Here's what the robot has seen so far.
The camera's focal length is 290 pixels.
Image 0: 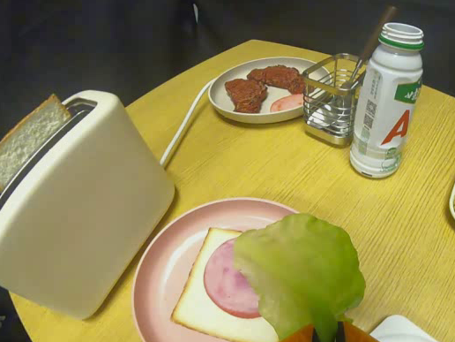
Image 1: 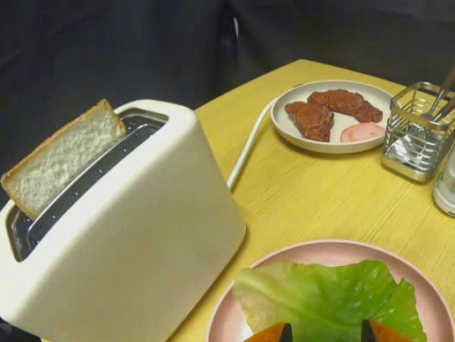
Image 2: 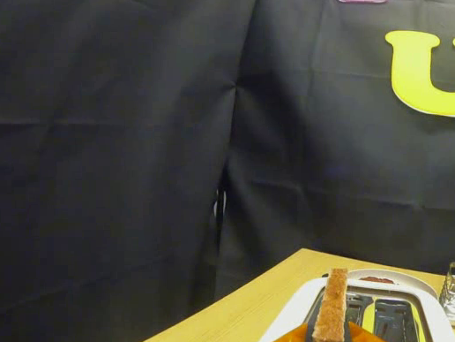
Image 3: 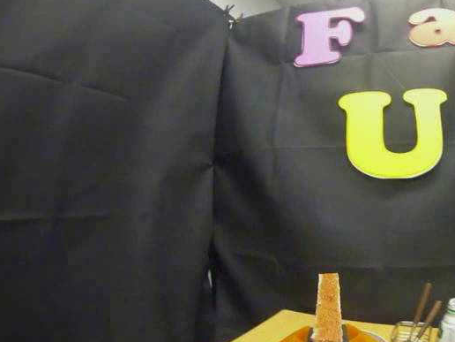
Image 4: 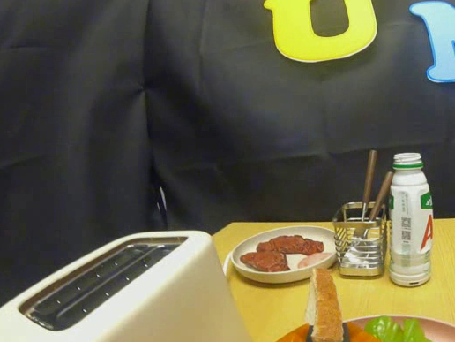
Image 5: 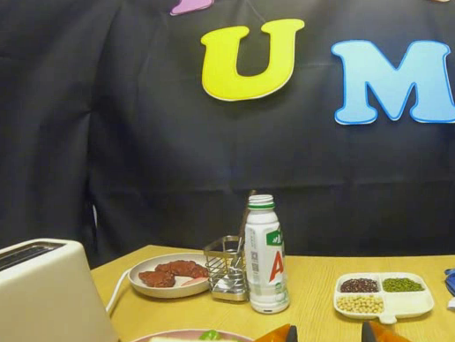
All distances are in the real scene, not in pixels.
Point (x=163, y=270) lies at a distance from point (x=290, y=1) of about 96.7 centimeters.
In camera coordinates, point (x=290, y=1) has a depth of 80.5 centimeters.
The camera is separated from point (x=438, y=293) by 33.4 centimeters.
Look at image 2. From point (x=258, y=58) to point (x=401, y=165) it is 62.0 centimeters.
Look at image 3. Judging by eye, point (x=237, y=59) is 116.0 centimeters from the camera.
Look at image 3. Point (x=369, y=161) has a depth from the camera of 76.3 centimeters.
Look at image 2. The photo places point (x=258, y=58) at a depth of 93.3 centimeters.
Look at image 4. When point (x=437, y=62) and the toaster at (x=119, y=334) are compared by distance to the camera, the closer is the toaster at (x=119, y=334).
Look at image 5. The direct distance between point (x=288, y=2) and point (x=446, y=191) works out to 85.1 centimeters.
